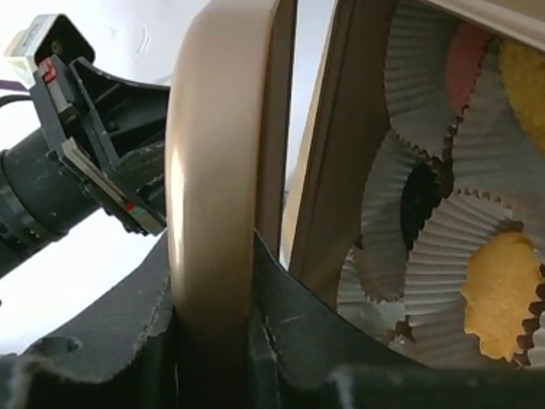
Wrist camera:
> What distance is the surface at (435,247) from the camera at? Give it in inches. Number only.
8.4
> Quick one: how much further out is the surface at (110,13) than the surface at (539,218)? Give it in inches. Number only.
10.4
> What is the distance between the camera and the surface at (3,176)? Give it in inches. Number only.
11.6
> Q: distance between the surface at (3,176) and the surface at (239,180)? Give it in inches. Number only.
9.8
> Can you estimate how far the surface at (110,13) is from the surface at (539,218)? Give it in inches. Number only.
14.3
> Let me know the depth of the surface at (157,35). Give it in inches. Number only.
17.6
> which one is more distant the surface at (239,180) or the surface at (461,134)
surface at (461,134)
